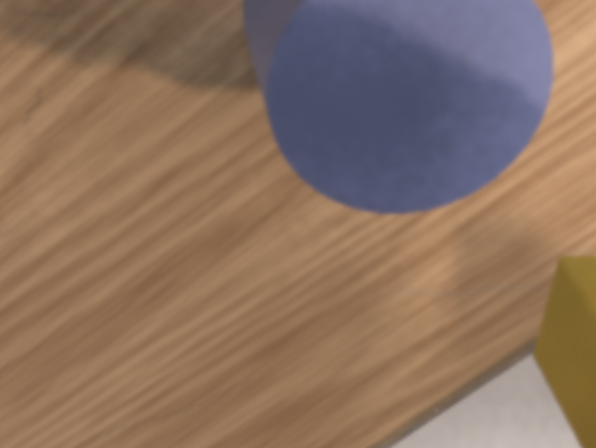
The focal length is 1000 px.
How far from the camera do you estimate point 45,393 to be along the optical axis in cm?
14.7

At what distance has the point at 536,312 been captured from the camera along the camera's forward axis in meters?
0.151

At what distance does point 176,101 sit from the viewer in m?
0.128

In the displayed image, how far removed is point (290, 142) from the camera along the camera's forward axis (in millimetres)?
101

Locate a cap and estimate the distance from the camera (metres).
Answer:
[392,54], 0.098 metres

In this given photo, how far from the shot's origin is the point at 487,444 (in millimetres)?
160

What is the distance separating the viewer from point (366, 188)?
0.345ft

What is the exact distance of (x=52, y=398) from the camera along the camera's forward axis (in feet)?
0.485

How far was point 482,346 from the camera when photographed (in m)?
0.152

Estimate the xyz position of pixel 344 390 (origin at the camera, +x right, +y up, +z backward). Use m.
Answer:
(0.006, -0.025, -0.153)
